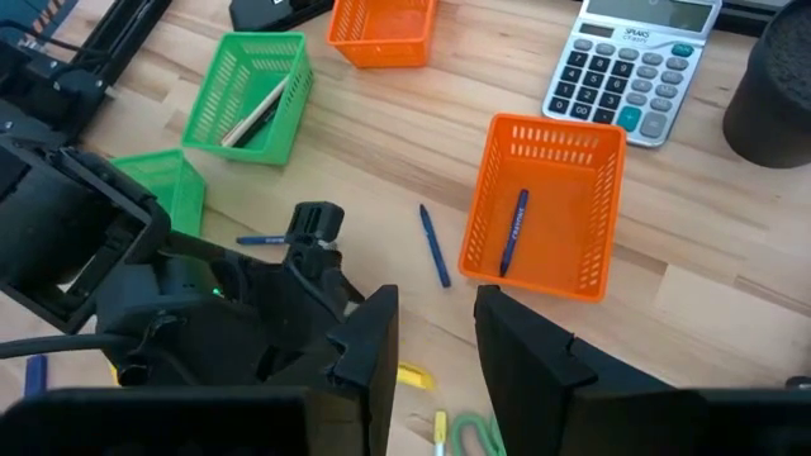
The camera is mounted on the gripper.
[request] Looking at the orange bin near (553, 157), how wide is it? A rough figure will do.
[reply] 11 centimeters.
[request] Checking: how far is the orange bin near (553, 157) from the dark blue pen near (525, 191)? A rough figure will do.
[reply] 4 centimeters.
